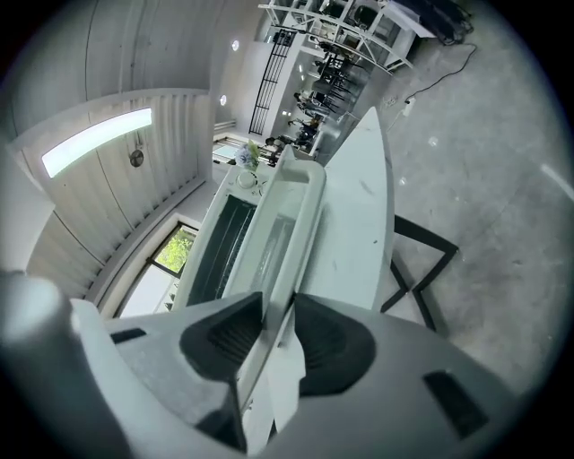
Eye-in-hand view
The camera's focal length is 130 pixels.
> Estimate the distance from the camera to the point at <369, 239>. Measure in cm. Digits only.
16.0
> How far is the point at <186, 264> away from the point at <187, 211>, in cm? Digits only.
264.5
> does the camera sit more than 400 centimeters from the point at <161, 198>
nope
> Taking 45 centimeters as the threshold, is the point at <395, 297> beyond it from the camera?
yep
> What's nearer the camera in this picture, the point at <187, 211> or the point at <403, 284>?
point at <403, 284>
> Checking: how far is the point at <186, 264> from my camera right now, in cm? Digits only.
26.8
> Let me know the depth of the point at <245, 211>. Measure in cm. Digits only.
35.4
